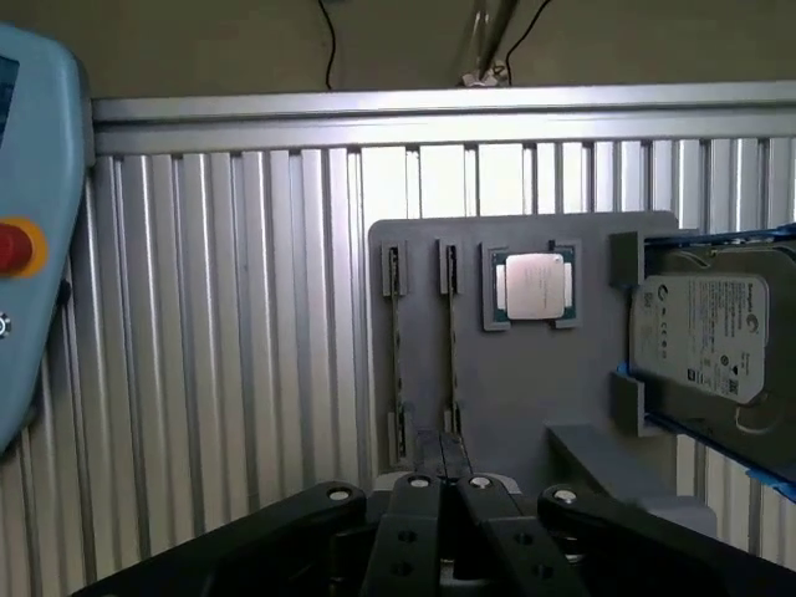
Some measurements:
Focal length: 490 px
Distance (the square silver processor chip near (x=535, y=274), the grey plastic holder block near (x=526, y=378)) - 72 millimetres.
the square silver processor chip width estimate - 40 millimetres.
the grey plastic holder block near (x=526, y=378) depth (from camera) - 332 millimetres.
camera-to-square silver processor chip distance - 314 millimetres.
